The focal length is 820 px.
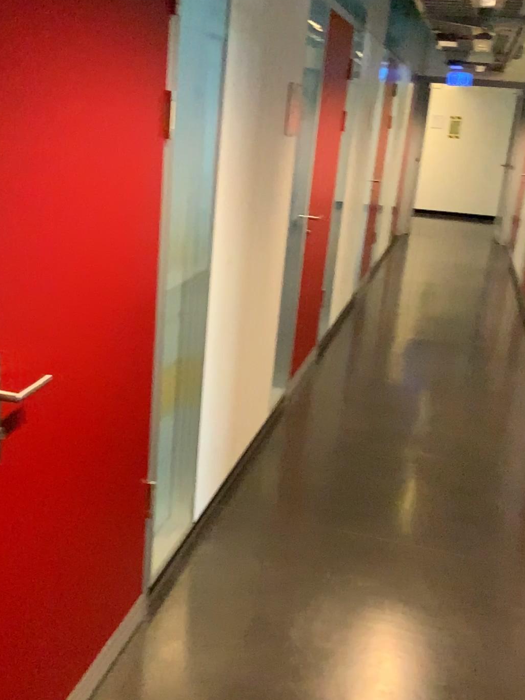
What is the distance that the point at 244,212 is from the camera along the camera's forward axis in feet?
10.2

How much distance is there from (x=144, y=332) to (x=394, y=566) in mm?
1457

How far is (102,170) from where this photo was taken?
5.99 ft

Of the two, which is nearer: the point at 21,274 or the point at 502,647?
the point at 21,274

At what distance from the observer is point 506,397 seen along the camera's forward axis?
507 cm

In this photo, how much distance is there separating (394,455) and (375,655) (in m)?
1.64

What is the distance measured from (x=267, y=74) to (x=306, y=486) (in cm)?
175

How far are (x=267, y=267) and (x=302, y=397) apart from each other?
137 cm

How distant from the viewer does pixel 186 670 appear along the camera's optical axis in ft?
7.83

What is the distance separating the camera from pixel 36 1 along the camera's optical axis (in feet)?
4.73

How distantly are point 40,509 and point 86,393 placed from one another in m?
0.30

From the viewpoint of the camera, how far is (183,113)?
2319 millimetres

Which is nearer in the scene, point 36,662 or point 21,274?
point 21,274

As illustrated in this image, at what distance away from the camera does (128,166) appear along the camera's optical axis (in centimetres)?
198

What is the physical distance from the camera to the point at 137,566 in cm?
248

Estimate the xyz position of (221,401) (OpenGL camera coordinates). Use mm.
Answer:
(-162, -203, -3210)

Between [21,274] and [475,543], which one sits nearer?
[21,274]

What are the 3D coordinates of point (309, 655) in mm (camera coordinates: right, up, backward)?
(147, -945, -2513)

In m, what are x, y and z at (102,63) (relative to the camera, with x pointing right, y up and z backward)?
(-0.34, 0.61, -1.74)

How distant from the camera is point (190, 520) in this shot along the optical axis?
313 cm

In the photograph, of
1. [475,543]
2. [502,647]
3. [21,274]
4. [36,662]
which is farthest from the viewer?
[475,543]

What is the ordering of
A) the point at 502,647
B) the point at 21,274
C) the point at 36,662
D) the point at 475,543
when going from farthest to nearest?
the point at 475,543, the point at 502,647, the point at 36,662, the point at 21,274

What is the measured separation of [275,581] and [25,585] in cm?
132
